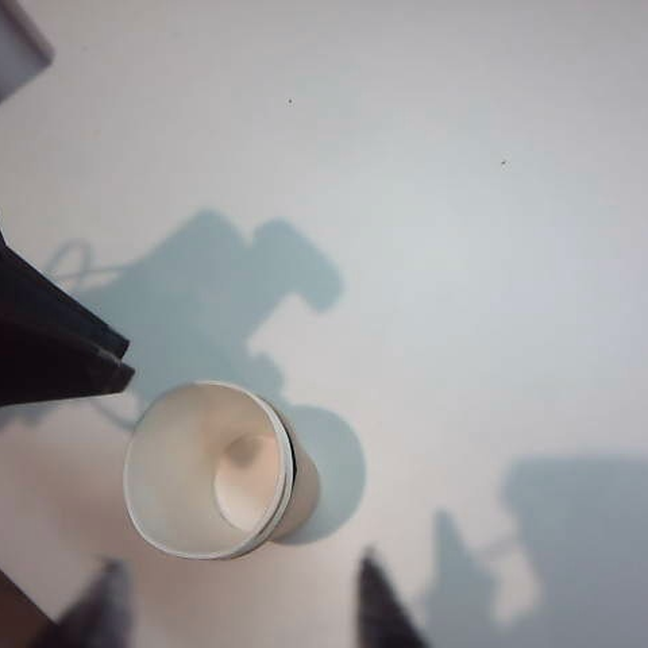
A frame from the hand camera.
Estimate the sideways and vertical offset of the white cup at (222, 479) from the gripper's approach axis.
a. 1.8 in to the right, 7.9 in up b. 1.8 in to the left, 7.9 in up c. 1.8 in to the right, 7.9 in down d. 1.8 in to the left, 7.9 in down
d
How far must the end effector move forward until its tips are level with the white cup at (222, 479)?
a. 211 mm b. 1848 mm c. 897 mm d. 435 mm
a
